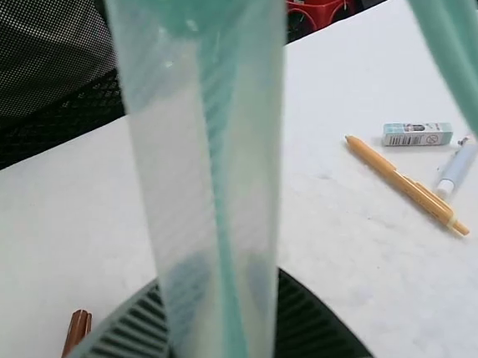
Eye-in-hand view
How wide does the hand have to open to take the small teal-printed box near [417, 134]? 1.7 cm.
